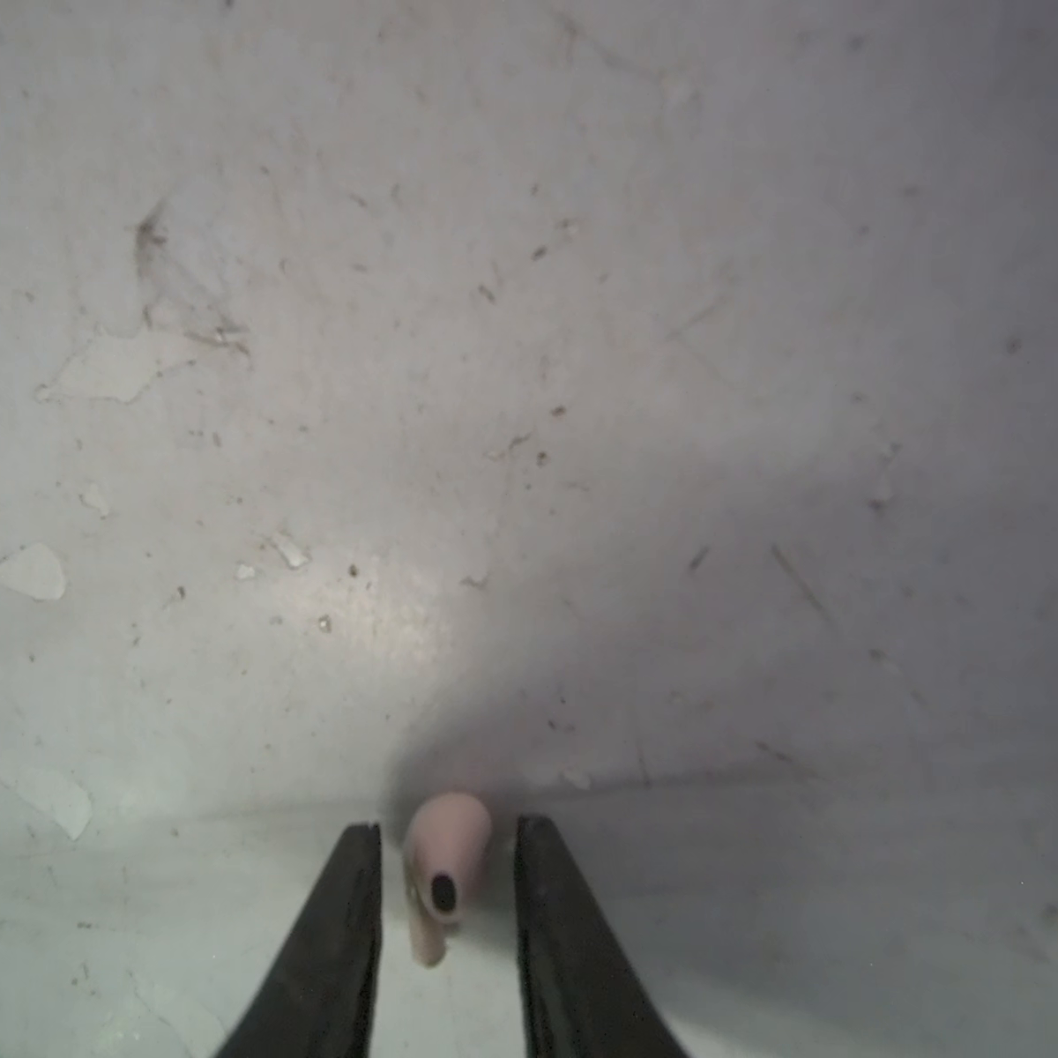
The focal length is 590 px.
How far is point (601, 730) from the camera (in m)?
0.090
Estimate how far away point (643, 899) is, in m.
0.094
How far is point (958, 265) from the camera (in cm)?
6.8
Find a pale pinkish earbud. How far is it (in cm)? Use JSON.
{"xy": [449, 831], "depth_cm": 9.2}
